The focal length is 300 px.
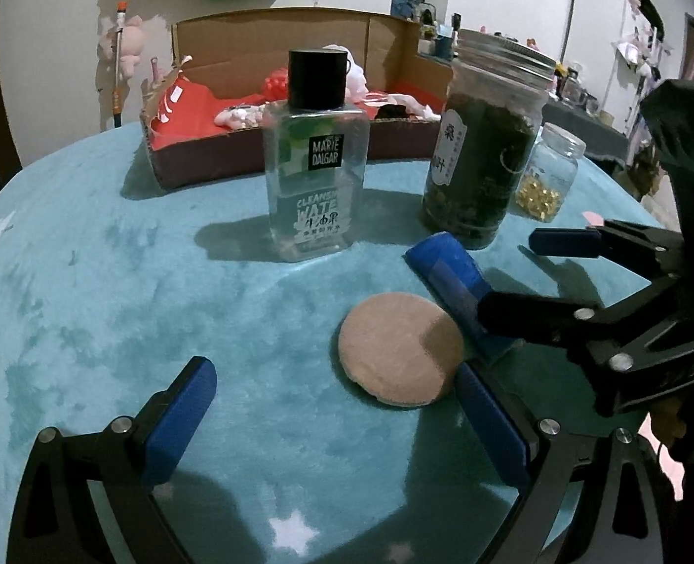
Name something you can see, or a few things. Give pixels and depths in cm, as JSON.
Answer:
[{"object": "blue roll", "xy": [455, 277], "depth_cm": 14.5}, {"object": "teal cloth", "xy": [114, 306], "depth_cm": 12.4}]

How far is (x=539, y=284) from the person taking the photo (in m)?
0.167

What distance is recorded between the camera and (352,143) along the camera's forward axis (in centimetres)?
12.5

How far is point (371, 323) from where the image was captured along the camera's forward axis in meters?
0.127

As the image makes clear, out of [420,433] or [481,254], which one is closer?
[420,433]

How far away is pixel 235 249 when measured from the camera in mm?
160

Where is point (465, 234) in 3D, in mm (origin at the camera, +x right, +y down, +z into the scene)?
(72, -28, 174)

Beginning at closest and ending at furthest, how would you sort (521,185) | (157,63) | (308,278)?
(308,278) < (521,185) < (157,63)

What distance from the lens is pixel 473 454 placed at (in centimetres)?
9.8

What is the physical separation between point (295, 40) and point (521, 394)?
47.5 cm

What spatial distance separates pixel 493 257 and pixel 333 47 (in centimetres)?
34.0

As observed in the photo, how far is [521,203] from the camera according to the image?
9.03 inches

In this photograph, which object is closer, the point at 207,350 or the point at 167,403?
the point at 167,403

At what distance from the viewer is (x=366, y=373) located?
4.34 inches

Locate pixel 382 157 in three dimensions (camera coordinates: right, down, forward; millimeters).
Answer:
(31, -108, 247)

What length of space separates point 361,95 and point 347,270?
12.36 inches

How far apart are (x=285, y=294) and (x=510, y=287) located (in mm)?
127

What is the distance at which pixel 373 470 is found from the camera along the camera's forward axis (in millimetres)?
93
